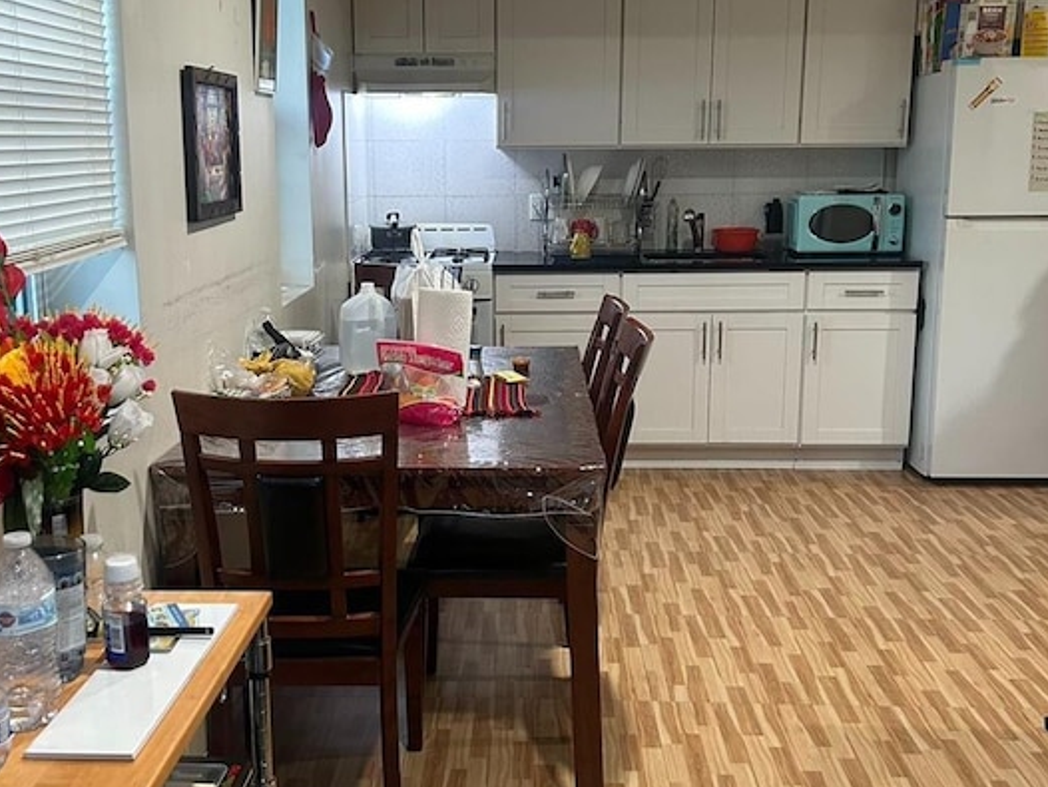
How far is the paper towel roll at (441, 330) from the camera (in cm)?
275.0
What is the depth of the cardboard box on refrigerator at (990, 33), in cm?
450.4
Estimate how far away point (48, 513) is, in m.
1.419
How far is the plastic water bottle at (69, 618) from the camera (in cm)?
141.2
